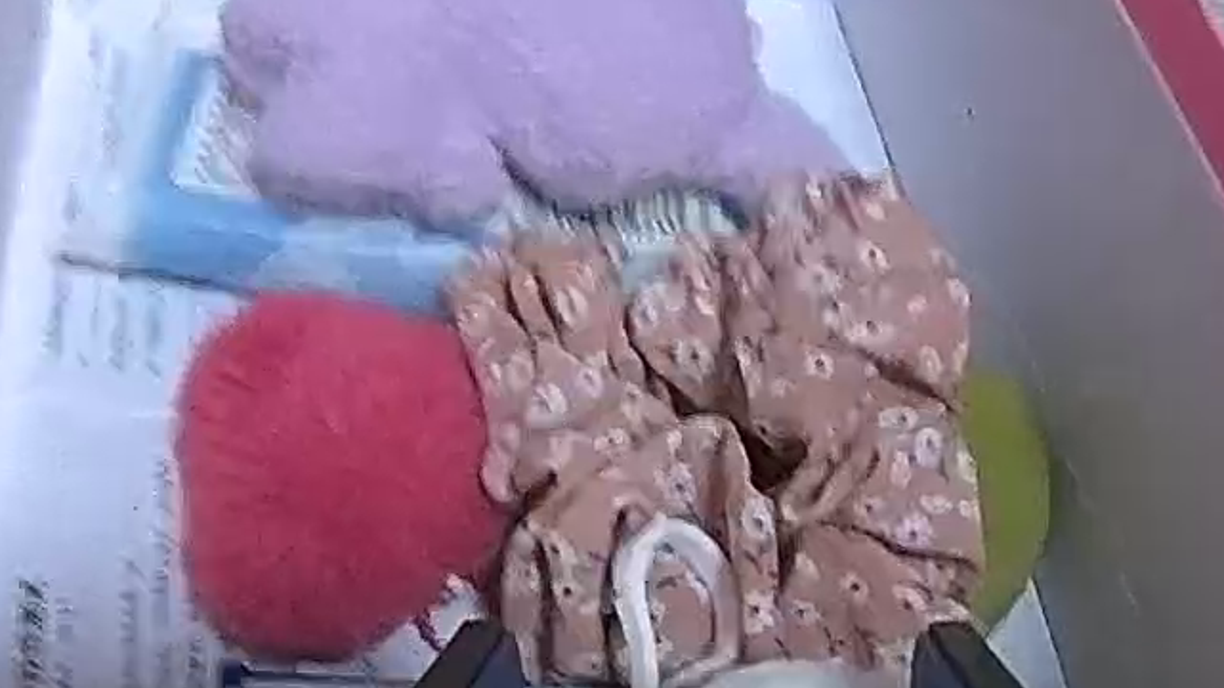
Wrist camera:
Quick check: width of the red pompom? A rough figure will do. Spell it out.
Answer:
five centimetres
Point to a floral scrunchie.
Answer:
[743, 427]
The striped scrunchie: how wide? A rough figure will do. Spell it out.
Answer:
not visible
